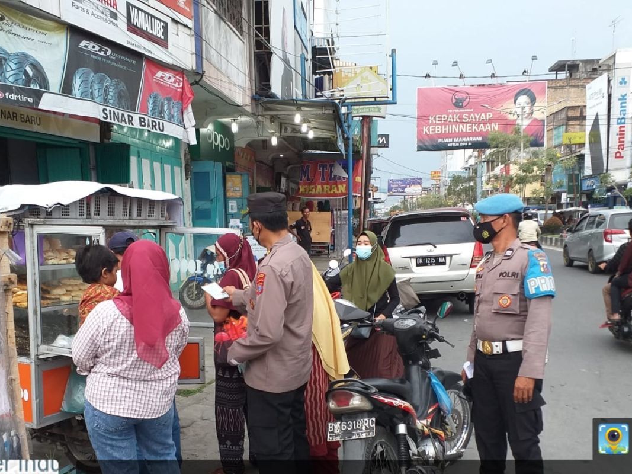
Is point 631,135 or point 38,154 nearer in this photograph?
point 38,154

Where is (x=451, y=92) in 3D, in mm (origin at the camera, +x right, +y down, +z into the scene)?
(8504, -9092, 31806)

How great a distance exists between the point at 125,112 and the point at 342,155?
1227 centimetres

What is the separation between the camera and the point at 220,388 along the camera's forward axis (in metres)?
3.34

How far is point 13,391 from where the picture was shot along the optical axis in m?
2.38

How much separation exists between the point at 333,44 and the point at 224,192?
9253 mm

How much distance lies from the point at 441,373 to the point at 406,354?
25.1 inches

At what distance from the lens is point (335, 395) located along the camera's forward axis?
2.80 m

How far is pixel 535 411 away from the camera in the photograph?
2.70m

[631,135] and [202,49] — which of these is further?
[631,135]

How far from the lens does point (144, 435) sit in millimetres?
2533

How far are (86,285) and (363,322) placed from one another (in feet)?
6.97

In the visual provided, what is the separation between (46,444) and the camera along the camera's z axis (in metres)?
3.73

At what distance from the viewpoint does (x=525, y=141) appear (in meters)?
32.9

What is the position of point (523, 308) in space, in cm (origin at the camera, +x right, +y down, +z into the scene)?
(113, 39, 276)

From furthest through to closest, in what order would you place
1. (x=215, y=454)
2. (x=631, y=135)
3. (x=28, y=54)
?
(x=631, y=135) > (x=28, y=54) > (x=215, y=454)

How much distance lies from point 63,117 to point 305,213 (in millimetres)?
9839

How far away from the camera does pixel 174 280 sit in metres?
4.60

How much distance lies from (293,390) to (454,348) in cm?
450

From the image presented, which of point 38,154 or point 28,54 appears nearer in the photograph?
point 28,54

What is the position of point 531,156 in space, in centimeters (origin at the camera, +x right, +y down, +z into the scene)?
(1425, -536, 3375)

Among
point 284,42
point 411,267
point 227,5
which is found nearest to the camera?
point 411,267

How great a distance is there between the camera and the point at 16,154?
6484 mm
